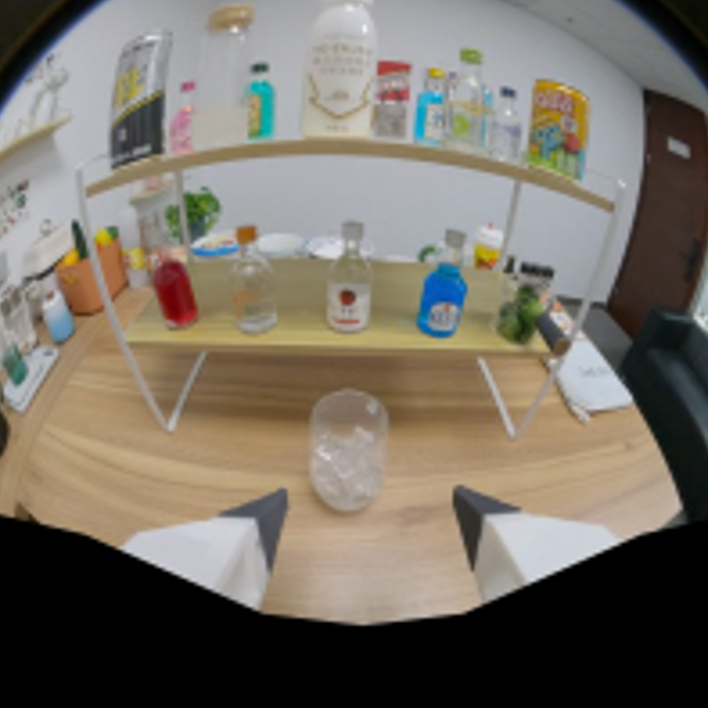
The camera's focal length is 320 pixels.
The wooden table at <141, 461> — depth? Approx. 0.326 meters.
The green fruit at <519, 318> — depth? Approx. 0.273 meters.
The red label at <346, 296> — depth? Approx. 0.261 meters.
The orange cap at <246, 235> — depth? Approx. 0.234 meters.
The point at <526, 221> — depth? Approx. 1.895 meters.
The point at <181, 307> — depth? Approx. 0.270 meters.
